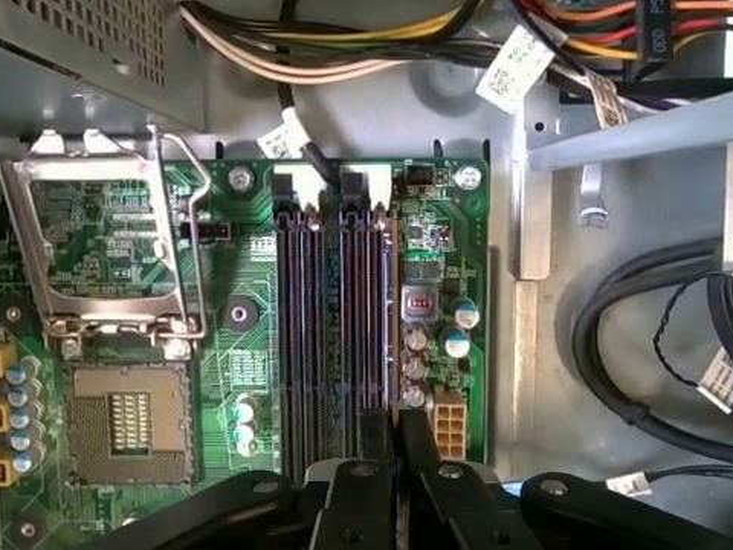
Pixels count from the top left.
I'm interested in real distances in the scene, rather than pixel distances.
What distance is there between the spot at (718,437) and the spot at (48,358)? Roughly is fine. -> ~23 centimetres.
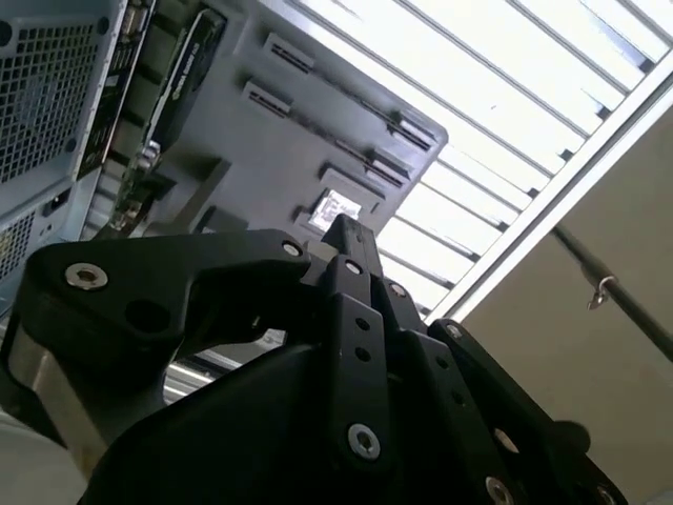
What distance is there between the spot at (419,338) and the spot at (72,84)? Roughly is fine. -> ~25 centimetres.
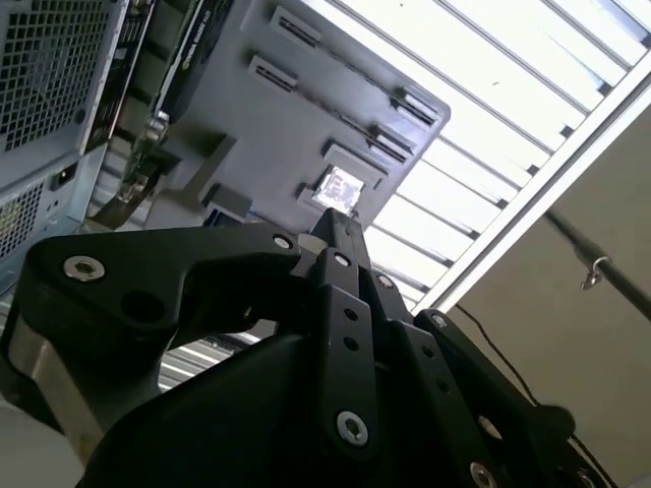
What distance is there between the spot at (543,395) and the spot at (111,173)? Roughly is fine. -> ~194 centimetres.
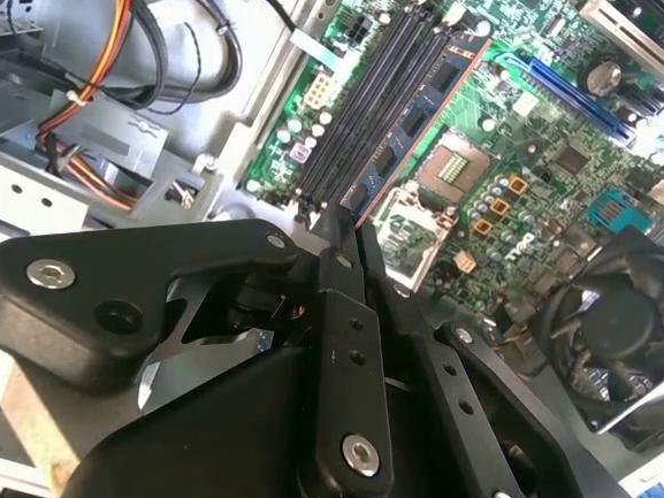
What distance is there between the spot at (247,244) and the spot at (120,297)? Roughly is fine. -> ~4 centimetres.
